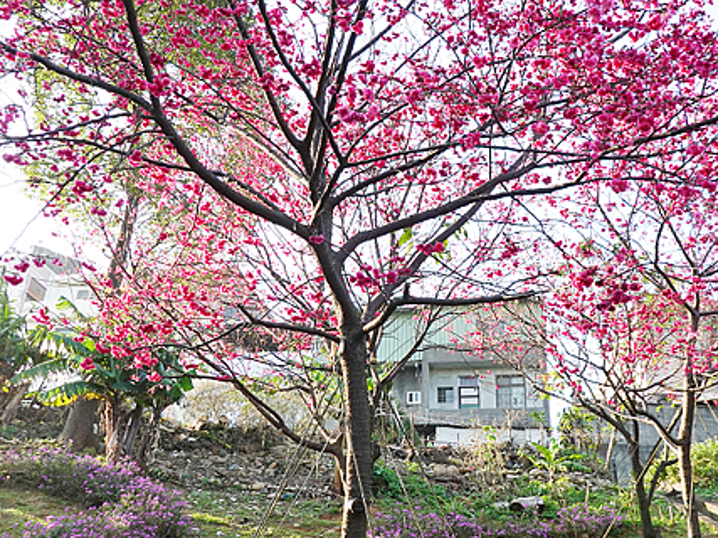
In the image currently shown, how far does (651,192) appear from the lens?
200 inches

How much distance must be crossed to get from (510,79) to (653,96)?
1134 millimetres

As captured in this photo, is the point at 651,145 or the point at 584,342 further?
the point at 584,342

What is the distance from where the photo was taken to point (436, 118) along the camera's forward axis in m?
4.33

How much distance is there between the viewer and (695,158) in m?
3.92

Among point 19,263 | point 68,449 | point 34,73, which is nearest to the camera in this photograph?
point 19,263

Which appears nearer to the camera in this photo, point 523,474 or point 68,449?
point 68,449

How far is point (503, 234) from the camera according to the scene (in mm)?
6661

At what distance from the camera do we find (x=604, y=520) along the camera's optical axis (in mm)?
8516

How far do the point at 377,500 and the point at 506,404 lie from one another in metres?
14.0

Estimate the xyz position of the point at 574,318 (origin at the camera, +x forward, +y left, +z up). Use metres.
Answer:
(6.40, -2.33, -0.54)

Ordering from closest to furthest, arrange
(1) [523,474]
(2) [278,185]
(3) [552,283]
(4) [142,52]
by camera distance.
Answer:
(4) [142,52] < (3) [552,283] < (2) [278,185] < (1) [523,474]

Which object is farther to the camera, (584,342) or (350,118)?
(584,342)

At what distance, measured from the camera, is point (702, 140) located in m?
3.81

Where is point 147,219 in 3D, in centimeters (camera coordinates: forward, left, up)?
(1220, 409, 98)

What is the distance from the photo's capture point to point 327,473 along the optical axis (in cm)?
1115

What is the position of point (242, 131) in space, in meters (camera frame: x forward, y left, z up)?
(4.97, 0.93, 1.12)

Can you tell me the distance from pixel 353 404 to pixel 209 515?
16.8 ft

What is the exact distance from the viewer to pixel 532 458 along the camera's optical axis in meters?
12.4

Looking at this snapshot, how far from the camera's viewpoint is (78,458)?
28.2ft

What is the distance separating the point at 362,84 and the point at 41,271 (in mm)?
21777

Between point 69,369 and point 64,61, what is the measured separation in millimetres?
6925

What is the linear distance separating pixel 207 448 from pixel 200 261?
5.96 m
